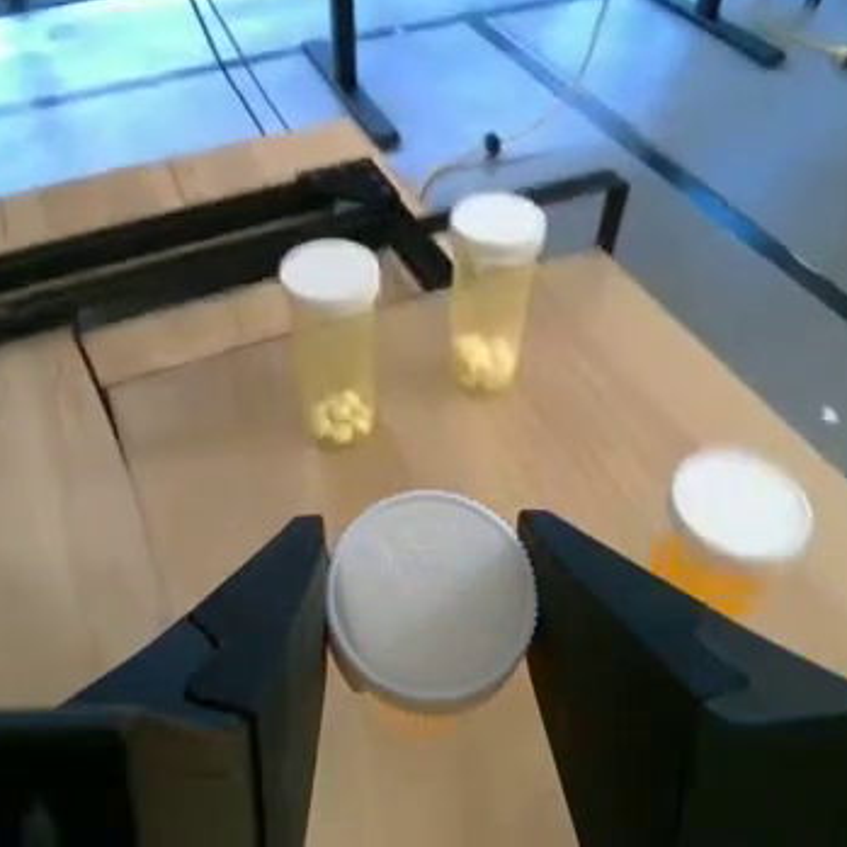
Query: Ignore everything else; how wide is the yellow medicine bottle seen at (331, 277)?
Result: 2.2 cm
